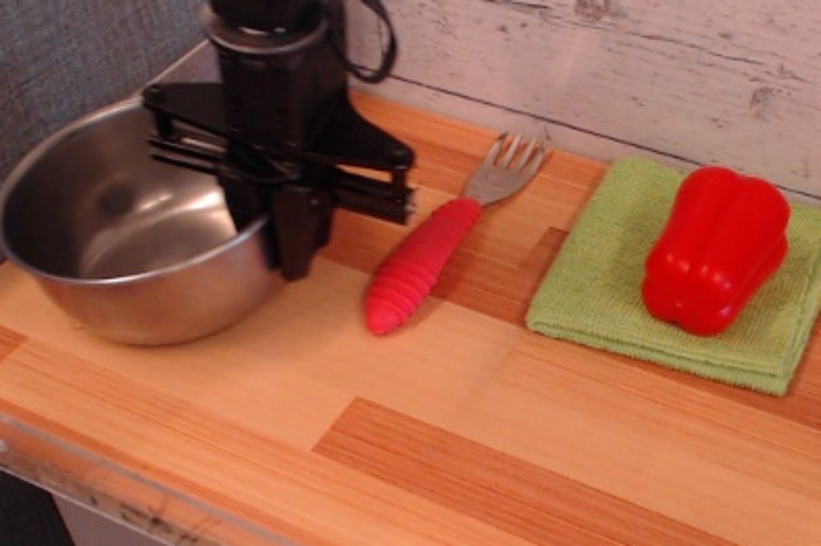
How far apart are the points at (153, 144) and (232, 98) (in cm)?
5.4
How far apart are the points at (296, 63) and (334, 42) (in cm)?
3.3
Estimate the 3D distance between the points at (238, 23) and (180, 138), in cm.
7.5
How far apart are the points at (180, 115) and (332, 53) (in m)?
0.059
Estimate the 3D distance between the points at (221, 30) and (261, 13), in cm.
1.6
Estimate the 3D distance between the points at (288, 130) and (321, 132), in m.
0.016
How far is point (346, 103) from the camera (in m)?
0.461
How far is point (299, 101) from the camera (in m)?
0.429
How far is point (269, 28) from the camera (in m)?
0.407
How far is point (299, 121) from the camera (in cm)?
43.4
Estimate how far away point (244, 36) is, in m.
0.408
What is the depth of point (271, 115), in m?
0.433
